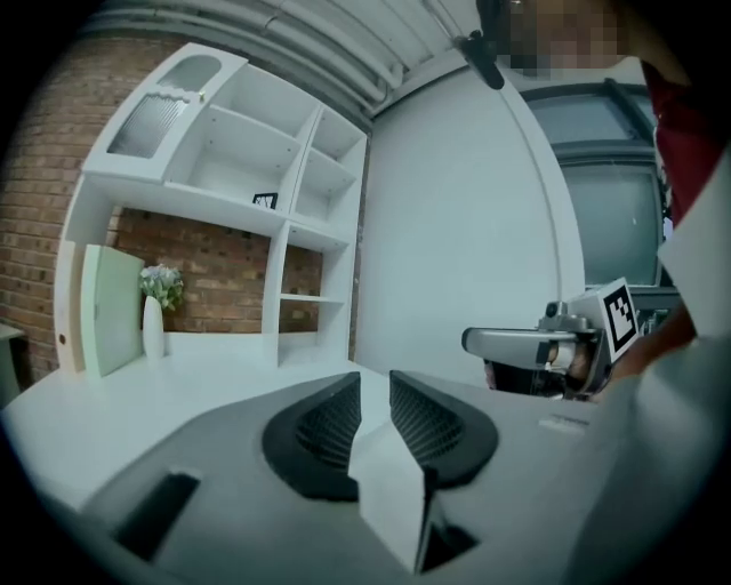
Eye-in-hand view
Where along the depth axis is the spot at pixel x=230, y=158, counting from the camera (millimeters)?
Around 506 millimeters.

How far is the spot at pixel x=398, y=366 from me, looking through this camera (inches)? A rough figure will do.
35 inches, roughly.

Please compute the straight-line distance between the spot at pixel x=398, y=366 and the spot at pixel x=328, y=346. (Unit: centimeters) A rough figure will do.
It comes to 39 centimeters.

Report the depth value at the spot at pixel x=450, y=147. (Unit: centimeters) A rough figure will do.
It's about 74 centimeters away.

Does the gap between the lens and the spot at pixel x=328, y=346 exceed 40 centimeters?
yes

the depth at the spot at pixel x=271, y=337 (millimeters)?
Its depth is about 515 millimeters.

